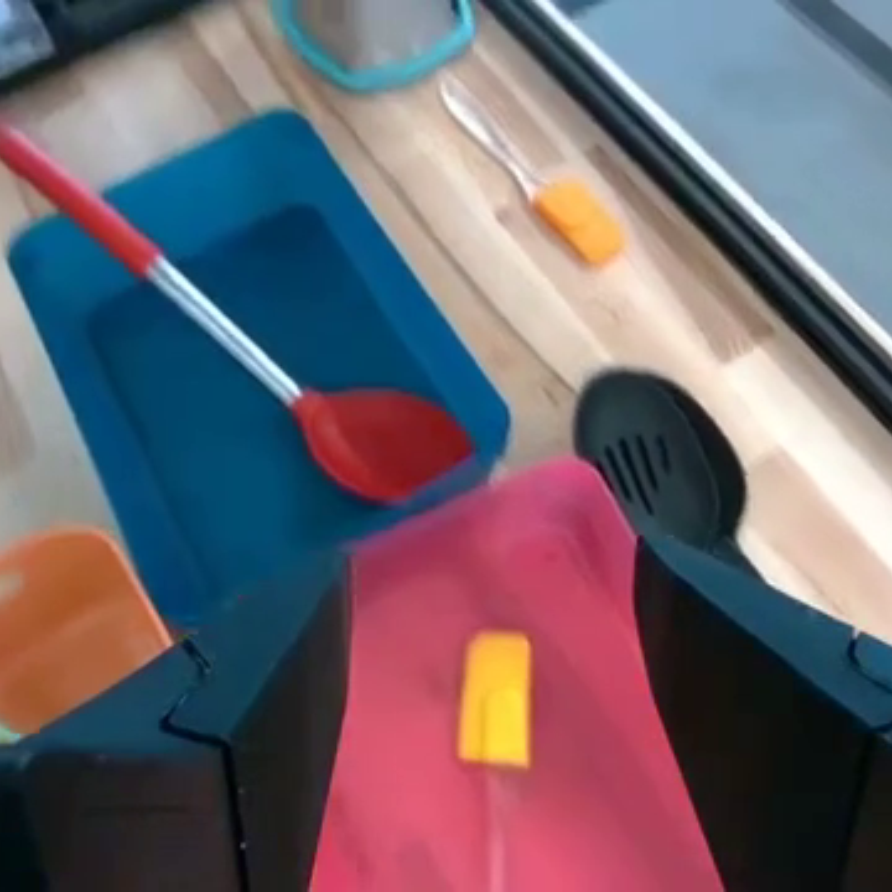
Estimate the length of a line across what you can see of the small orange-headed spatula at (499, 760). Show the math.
Actual size: about 3.2 cm
Endpoints: (462, 760), (531, 760)
Size in the image = 531 - 462 = 69 px
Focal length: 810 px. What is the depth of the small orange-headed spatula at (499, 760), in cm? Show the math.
Depth = focal length * actual size / size in the image = 810 * 3.2 / 69 = 37.6 cm
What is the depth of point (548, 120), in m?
0.537
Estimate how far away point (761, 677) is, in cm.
7.6
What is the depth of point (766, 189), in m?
1.541
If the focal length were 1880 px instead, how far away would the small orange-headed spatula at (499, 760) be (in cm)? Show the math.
Depth = focal length * actual size / size in the image = 1880 * 3.2 / 69 = 87.2 cm
